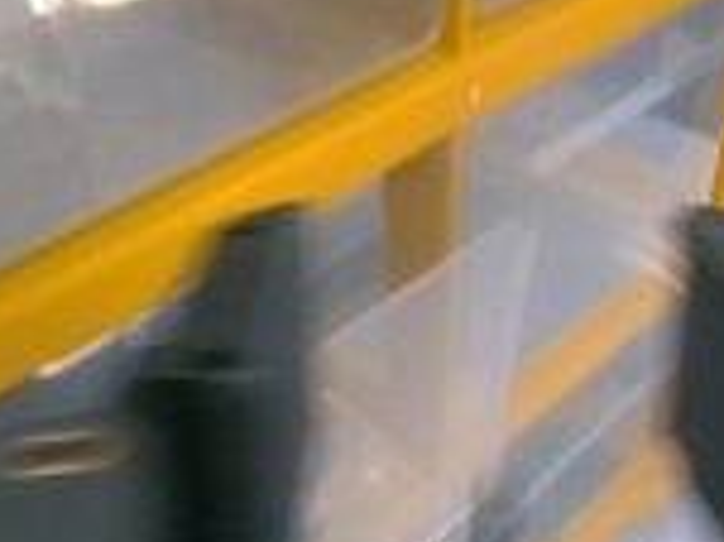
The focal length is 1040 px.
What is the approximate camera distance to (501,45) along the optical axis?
0.181 metres

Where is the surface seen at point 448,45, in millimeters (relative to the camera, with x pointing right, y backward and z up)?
(14, -174, 36)

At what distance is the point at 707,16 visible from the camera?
227 millimetres

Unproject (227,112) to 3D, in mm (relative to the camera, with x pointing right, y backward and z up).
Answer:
(-18, -150, 22)

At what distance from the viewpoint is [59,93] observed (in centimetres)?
13.3

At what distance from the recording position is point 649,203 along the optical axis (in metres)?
0.263

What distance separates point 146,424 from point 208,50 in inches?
2.89

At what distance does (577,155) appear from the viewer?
228 mm

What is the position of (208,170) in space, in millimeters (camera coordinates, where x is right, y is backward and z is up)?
(-21, -150, 14)

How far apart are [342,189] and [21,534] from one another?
0.100 metres

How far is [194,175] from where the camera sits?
14.8 cm

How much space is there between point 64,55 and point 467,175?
0.263 feet

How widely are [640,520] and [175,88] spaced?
26.8 centimetres

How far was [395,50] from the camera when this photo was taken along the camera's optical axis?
168mm

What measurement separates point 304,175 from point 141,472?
0.278ft

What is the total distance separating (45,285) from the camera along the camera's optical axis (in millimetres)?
133

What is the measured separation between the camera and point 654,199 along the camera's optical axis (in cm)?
26.6

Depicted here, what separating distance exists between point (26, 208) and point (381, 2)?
63mm
